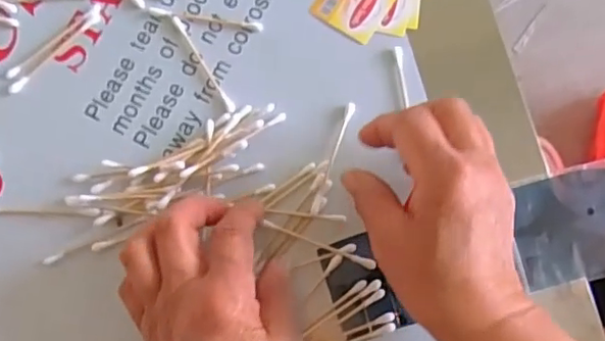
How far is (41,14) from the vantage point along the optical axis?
1.368 feet

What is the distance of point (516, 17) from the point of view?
2.819ft

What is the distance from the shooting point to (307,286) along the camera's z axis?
36.0cm

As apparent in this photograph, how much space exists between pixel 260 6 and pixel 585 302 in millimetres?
270

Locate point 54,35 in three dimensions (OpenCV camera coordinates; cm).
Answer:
(-15.9, -8.6, 41.3)

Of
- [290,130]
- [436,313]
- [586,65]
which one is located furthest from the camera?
[586,65]

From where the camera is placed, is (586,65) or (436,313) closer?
(436,313)

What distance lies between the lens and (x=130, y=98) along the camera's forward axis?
1.311ft

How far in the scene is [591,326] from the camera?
1.108 ft

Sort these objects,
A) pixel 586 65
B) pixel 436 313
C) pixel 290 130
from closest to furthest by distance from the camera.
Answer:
pixel 436 313 < pixel 290 130 < pixel 586 65

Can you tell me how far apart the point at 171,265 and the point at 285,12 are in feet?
0.594

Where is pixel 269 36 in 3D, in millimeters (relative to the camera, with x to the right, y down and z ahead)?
(-20, -85, 396)

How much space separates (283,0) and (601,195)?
0.231 metres

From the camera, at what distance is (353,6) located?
0.394 metres

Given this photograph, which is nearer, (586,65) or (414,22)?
(414,22)

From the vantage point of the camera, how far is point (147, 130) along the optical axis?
394mm

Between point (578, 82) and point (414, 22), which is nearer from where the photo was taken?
point (414, 22)

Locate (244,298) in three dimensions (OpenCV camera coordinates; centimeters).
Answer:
(-2.8, 6.4, 30.2)

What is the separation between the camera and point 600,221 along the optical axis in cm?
34.6

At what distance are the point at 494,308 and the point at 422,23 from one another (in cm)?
19.6

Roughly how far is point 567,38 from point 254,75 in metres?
0.621

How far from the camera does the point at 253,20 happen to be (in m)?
0.401

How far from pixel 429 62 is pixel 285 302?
173mm
